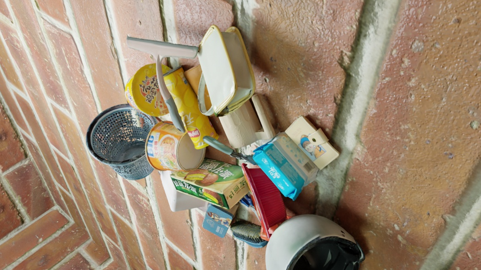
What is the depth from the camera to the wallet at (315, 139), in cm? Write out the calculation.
Edges: (294, 120), (332, 161)
True size across the line of sight ≈ 11.6 cm
Apparent size = √((332 − 294)² + (161 − 120)²) = 56 px
Focal length ≈ 420 px
Distance = focal length × true size / apparent size = 420 × 11.6 / 56 = 87.0 cm
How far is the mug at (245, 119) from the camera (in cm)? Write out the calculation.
Edges: (224, 133), (269, 113)
True size across the line of sight ≈ 11.0 cm
Apparent size = √((269 − 224)² + (133 − 113)²) = 49 px
Distance = focal length × true size / apparent size = 420 × 11.0 / 49 = 94.3 cm
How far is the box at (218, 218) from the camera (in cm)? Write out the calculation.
Edges: (233, 206), (224, 237)
True size across the line of sight ≈ 10.1 cm
Apparent size = √((233 − 224)² + (237 − 206)²) = 32 px
Distance = focal length × true size / apparent size = 420 × 10.1 / 32 = 132.6 cm
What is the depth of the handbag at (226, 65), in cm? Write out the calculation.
Edges: (215, 25), (217, 116)
True size across the line of sight ≈ 19.3 cm
Apparent size = √((217 − 215)² + (116 − 25)²) = 91 px
Distance = focal length × true size / apparent size = 420 × 19.3 / 91 = 89.1 cm
